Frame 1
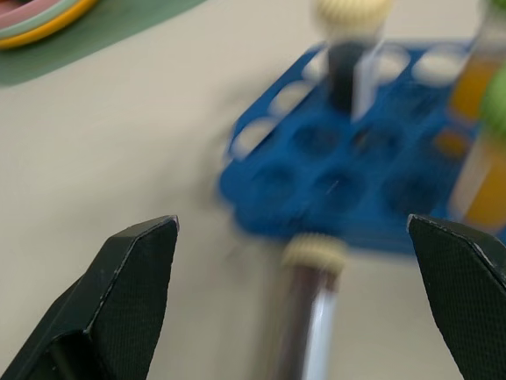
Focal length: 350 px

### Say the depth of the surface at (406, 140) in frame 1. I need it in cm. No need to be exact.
About 19 cm.

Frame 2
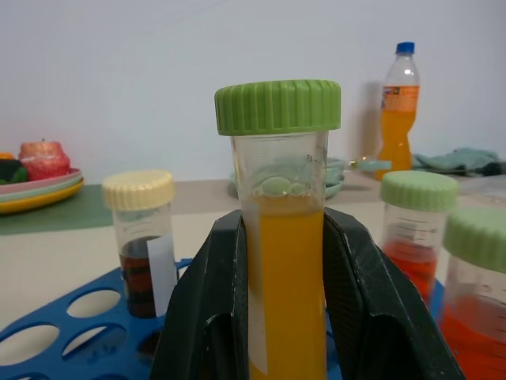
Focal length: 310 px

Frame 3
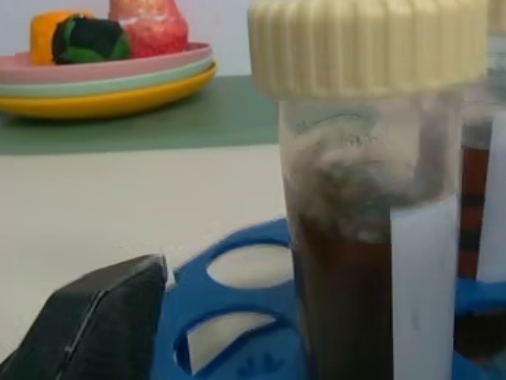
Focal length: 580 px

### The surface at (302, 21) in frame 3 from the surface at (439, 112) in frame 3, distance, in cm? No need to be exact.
The distance is about 2 cm.

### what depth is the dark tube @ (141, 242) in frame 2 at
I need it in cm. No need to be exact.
16 cm, roughly.

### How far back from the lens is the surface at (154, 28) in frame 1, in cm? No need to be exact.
It's roughly 37 cm from the lens.

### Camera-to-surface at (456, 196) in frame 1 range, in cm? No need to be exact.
The camera is 15 cm from the surface at (456, 196) in frame 1.

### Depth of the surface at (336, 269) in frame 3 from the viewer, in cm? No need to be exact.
Maybe 9 cm.

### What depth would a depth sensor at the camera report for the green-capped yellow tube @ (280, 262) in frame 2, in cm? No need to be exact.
It's about 9 cm away.

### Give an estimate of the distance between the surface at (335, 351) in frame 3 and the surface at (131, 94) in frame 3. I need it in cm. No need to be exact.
Around 38 cm, point to point.

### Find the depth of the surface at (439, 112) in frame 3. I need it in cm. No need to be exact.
About 8 cm.

